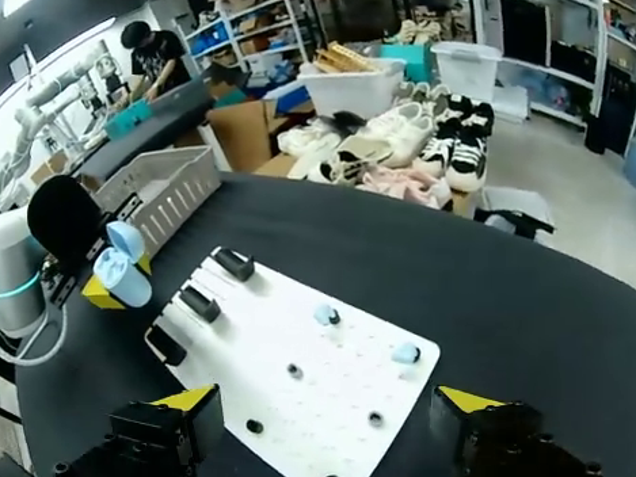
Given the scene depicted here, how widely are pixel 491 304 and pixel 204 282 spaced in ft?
1.055

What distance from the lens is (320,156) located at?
0.902m

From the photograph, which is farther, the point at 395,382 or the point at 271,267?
the point at 271,267

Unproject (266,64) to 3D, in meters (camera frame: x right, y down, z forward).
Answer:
(-0.652, -2.240, 3.114)

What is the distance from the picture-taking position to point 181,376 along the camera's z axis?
0.246 metres

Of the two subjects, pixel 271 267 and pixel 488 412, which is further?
pixel 271 267

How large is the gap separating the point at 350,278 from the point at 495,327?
15.4 centimetres

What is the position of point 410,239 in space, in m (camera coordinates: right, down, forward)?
(0.103, -0.001, 0.310)

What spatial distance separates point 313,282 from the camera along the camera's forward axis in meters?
0.299

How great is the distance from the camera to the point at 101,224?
0.690ft

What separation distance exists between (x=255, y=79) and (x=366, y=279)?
3706mm

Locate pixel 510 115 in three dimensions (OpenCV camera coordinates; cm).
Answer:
(80.9, -57.2, 95.4)

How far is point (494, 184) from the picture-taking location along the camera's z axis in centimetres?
145.1

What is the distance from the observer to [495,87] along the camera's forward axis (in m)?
1.153

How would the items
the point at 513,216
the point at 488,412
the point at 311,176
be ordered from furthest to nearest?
the point at 513,216, the point at 311,176, the point at 488,412

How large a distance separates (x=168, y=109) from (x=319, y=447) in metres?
1.652

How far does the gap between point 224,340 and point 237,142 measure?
61.04 inches

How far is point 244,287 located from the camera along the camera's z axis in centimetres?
30.8

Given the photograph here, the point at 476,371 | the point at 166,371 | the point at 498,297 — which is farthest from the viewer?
the point at 166,371

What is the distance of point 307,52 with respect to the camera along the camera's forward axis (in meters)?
2.938

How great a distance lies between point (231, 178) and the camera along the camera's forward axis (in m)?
0.522

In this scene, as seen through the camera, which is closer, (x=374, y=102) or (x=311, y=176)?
(x=311, y=176)

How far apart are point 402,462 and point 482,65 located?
4.393 ft
